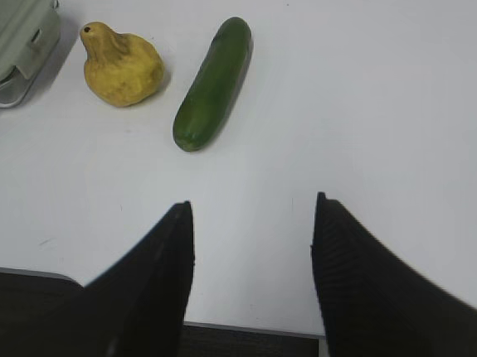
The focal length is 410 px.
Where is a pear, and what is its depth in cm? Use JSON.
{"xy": [124, 66], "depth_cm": 37.9}
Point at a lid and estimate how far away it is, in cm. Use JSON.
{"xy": [25, 16], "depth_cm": 40.5}
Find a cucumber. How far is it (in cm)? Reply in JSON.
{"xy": [203, 112], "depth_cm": 37.1}
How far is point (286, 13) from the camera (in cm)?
50.9
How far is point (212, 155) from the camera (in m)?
0.39
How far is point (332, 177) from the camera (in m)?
0.38
